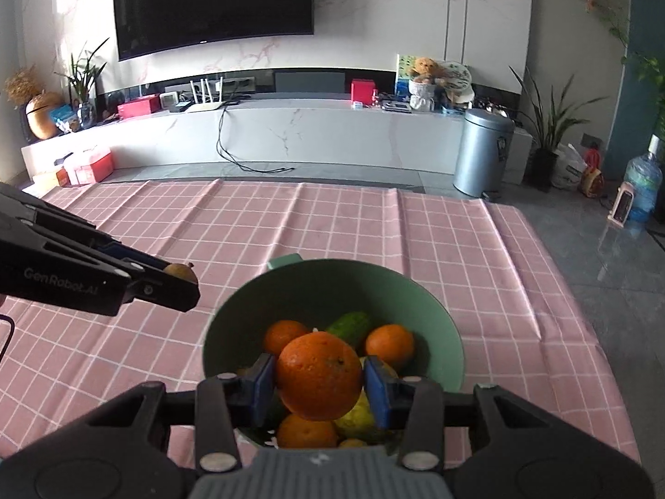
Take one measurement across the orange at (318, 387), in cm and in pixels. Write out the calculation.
Real size ≈ 3.6 cm
Opposite edges: (318, 331), (318, 420)
Size in pixels = 420 − 331 = 89 px
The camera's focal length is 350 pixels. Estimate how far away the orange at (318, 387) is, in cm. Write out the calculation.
Depth = focal length × real size ÷ size in pixels = 350 × 3.6 ÷ 89 = 14.2 cm
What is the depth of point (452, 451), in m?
0.255
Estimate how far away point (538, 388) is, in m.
0.295
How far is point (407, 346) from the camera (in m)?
0.286
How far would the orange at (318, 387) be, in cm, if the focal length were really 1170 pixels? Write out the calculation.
Depth = focal length × real size ÷ size in pixels = 1170 × 3.6 ÷ 89 = 47.3 cm
